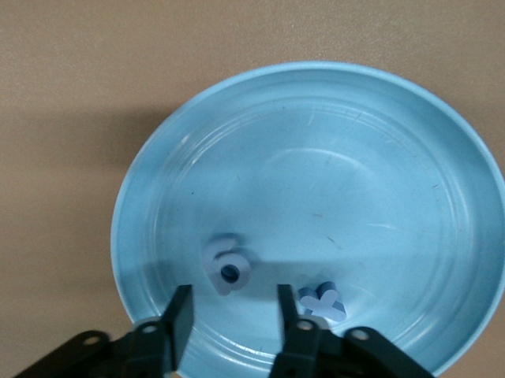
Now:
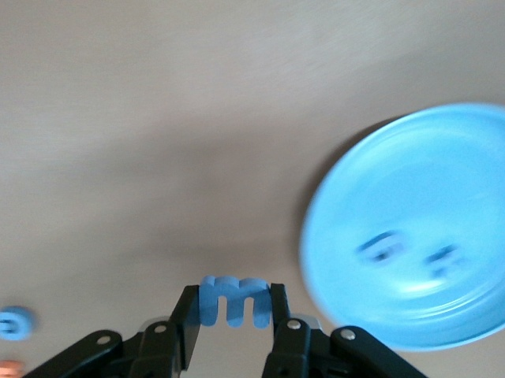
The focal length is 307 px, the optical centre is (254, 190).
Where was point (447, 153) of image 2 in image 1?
[356, 152]
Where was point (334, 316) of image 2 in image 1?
hidden
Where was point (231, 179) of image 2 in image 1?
[48, 95]
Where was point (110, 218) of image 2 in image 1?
out of view
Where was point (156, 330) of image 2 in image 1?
on the gripper
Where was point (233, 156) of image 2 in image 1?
[55, 60]
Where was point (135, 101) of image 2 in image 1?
out of view
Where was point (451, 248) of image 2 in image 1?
[331, 287]
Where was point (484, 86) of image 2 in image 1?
[432, 70]
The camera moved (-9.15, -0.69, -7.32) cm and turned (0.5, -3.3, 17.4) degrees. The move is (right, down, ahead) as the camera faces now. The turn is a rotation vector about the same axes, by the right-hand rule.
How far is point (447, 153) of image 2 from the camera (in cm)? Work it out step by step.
Same point in image 1: (356, 152)
Lens distortion: small
Without the rotation = (356, 152) rotated by (-0.5, 3.3, -17.4) degrees = (360, 122)
Shift in x = 360 - 447 = -87 px
Pixels from centre = 360 - 254 = 106 px
Depth = (focal length * move right - pixels from centre * move ahead) / shift = (307 * (-9.15) - 106 * (-7.32)) / (-87) = (-2809.05 - (-775.92)) / (-87) = -2033.13 / (-87) = 23.4 cm
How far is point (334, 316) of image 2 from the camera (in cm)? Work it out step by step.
Same point in image 1: hidden, so can't triangulate
Depth by eye ≈ 24.4 cm
